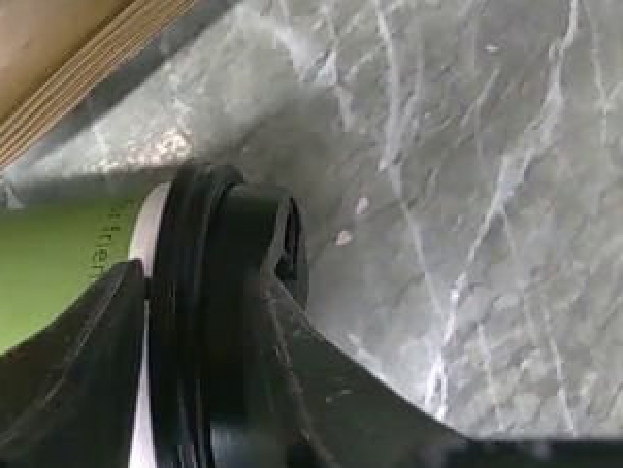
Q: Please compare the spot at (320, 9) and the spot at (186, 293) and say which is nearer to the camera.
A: The spot at (186, 293)
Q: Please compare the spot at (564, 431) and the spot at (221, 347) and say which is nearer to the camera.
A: The spot at (221, 347)
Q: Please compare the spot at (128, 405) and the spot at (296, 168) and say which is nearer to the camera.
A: The spot at (128, 405)
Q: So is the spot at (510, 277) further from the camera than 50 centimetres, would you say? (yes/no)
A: No
